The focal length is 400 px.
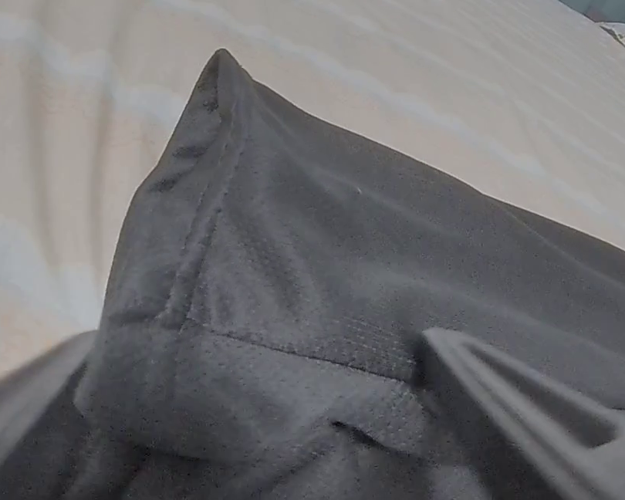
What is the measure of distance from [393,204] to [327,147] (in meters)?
0.035

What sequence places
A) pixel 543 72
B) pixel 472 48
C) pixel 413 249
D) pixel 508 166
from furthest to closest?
pixel 543 72
pixel 472 48
pixel 508 166
pixel 413 249

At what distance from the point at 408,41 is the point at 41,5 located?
0.228m

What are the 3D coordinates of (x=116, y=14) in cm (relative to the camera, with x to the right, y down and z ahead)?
(-8.6, -10.0, 14.1)

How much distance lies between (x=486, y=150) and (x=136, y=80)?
7.16 inches

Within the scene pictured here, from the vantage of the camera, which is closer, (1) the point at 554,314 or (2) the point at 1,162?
(2) the point at 1,162

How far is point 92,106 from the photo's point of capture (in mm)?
115

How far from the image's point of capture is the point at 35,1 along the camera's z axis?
0.408 ft

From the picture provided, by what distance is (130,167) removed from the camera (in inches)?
4.53

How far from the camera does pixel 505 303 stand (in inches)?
6.39

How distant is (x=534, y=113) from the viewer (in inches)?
10.92

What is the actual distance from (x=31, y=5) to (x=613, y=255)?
34.5cm

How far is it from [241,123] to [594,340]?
0.194 m

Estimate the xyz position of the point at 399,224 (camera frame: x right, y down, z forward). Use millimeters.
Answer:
(33, -9, 154)

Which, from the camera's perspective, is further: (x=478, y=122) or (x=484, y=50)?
(x=484, y=50)

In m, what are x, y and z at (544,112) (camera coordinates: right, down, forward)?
(0.189, -0.100, 0.287)

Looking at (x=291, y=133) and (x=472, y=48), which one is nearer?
(x=291, y=133)

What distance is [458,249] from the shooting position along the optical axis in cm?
16.4

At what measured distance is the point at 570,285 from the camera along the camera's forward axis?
0.189m

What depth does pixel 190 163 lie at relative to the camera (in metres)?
0.131

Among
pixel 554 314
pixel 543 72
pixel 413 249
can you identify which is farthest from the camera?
pixel 543 72

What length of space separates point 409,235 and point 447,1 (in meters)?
0.333

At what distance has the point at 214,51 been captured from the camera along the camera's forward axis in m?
0.156
